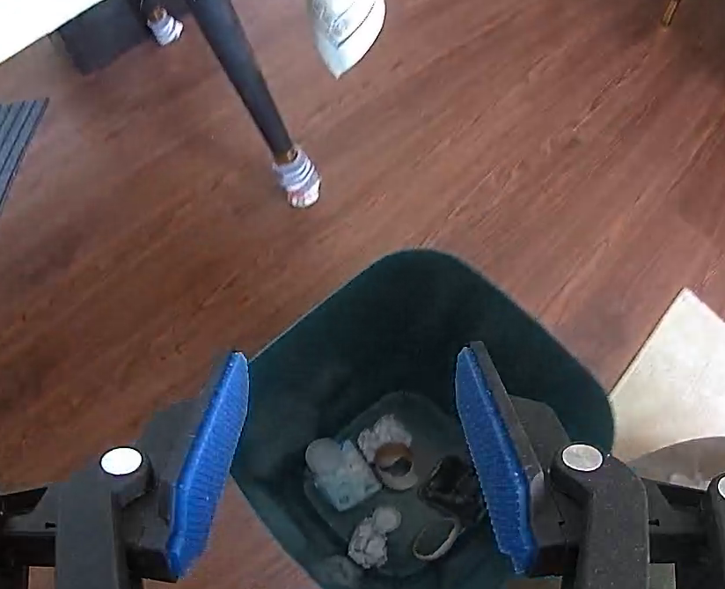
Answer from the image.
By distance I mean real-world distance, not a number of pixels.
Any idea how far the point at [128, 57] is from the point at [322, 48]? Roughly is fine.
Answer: 71 centimetres.
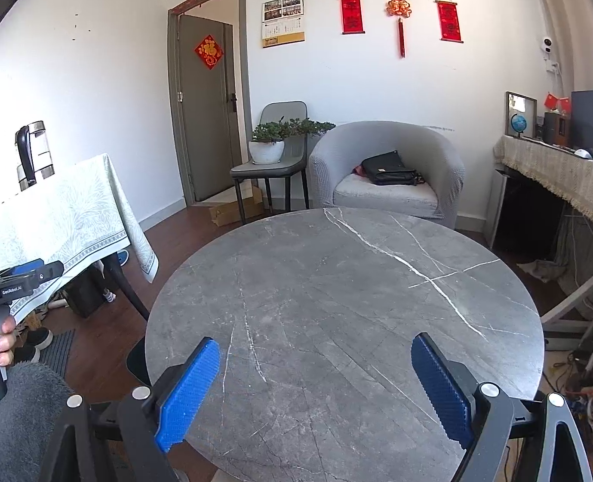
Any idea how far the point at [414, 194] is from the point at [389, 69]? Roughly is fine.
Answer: 91 centimetres.
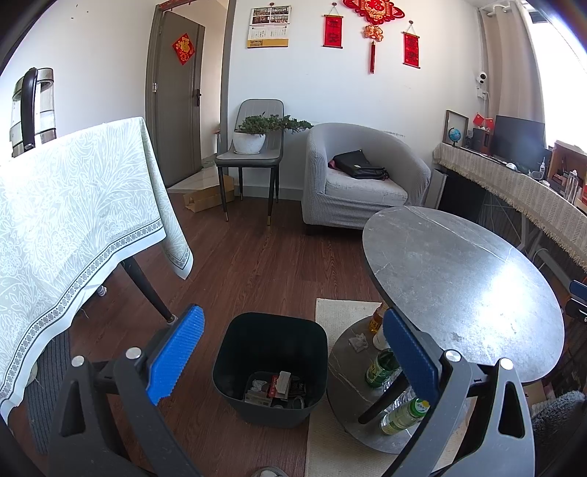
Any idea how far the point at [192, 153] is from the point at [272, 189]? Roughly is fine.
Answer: 170 centimetres.
